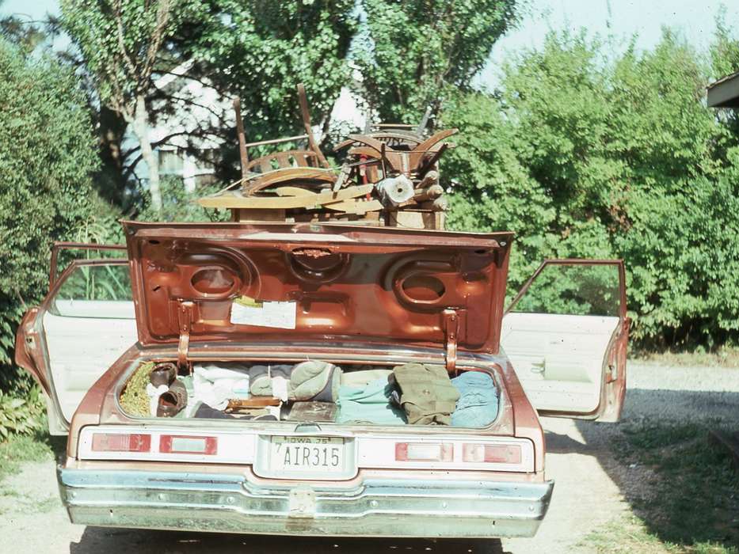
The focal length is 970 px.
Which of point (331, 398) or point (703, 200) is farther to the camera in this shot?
point (703, 200)

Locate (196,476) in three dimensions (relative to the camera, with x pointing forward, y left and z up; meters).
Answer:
(4.42, 0.79, -0.91)

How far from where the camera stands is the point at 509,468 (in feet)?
14.6

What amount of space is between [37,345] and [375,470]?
279 cm

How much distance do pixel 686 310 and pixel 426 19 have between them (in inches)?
212

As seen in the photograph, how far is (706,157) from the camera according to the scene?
1235 centimetres

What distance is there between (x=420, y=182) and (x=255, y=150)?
812 centimetres

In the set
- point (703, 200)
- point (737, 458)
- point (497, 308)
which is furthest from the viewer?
point (703, 200)

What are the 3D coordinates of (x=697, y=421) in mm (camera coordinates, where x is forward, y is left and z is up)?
(8595, -2902, -1279)

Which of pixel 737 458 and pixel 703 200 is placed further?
pixel 703 200

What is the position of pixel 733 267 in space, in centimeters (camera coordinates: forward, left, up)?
(1185, -444, 12)

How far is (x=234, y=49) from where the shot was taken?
13511mm

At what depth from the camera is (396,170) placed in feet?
21.1

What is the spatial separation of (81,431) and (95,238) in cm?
611

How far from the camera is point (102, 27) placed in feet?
43.2

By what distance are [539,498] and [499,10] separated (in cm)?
1085

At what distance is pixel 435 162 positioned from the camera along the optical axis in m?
6.42

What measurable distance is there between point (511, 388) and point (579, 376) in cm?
206

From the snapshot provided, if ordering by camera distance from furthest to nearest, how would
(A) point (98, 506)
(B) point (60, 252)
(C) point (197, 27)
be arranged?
(C) point (197, 27) → (B) point (60, 252) → (A) point (98, 506)

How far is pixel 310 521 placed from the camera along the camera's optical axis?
4.42 metres

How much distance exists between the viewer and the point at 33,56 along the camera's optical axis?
1033 cm

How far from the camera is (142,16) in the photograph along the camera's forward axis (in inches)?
519

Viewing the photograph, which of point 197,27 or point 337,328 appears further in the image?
point 197,27
